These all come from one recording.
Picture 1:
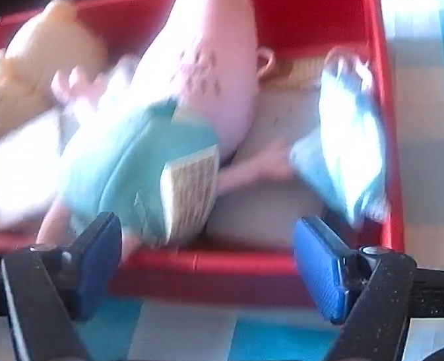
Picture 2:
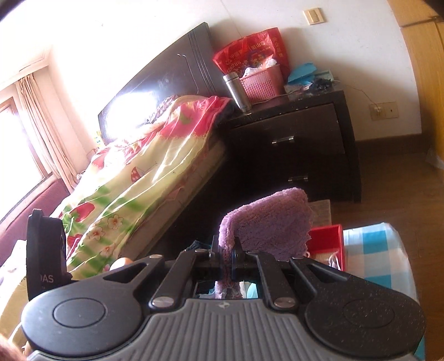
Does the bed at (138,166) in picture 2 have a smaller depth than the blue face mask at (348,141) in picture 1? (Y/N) N
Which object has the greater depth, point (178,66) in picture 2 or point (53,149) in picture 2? point (53,149) in picture 2
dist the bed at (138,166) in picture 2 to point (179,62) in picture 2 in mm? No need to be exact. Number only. 711
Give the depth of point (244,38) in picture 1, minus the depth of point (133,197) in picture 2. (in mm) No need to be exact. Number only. -374
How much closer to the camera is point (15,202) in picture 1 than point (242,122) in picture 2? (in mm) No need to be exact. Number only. 534
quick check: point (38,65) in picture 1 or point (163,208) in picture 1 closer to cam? point (163,208) in picture 1
